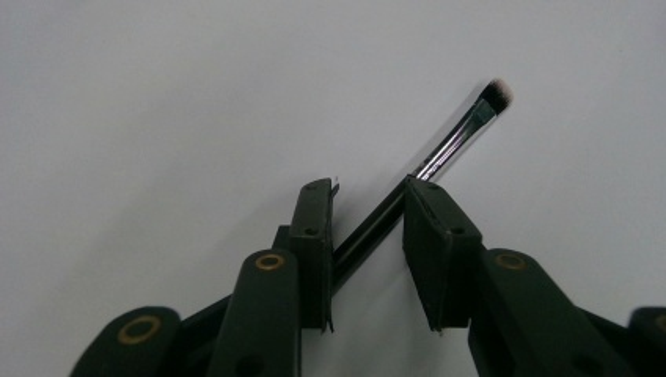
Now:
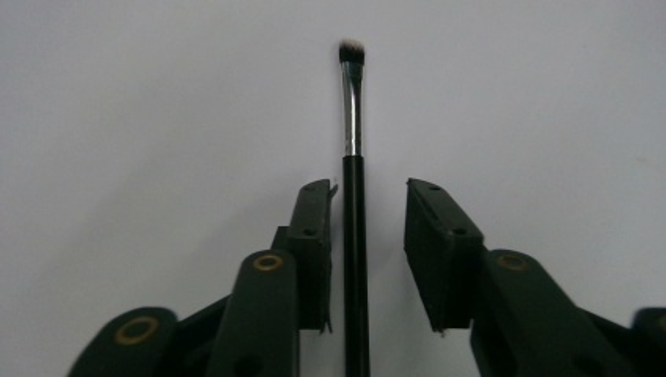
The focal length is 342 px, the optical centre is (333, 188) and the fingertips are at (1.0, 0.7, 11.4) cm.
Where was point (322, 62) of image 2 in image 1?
[338, 69]
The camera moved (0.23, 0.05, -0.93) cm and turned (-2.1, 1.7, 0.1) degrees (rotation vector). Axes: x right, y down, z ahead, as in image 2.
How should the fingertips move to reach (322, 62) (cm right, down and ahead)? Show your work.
Same point in image 1: (338, 69)
Lens distortion: small
Corrected for the turn = (338, 69) rotated by (2.1, -1.7, -0.1) degrees = (328, 55)
Disparity in y = 55 - 62 = -7 px, too small to triangulate
Depth: about 14.0 cm
Right of the camera = (x - centre x) * depth / focal length = (322 - 333) * 14.0 / 342 = -0.5 cm
Down from the camera = (y - centre y) * depth / focal length = (62 - 188) * 14.0 / 342 = -5.2 cm
From the fingertips = (right, down, depth) - fingertips = (-0.5, -5.2, 14.0) - (1.0, 0.7, 11.4) = (-1.5, -5.9, 2.6) cm
Between the fingers? no
